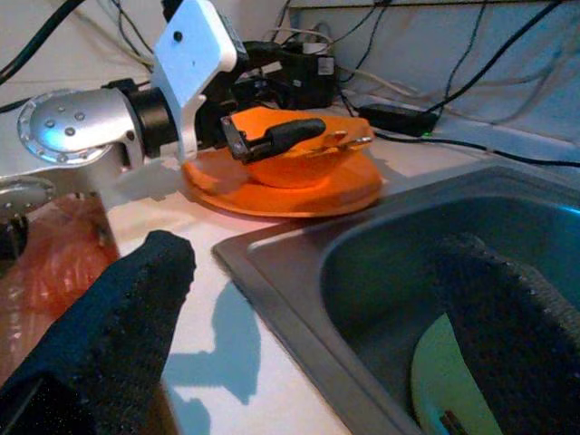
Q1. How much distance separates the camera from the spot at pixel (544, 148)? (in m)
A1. 0.483 m

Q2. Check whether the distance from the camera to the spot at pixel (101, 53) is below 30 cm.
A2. No

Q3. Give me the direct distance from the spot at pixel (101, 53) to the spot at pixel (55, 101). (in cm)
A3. 63.5 cm

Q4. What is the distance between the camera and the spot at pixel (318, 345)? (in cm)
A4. 23.6 cm

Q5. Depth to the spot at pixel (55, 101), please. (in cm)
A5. 22.1 cm

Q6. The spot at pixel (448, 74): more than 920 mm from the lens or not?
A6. No

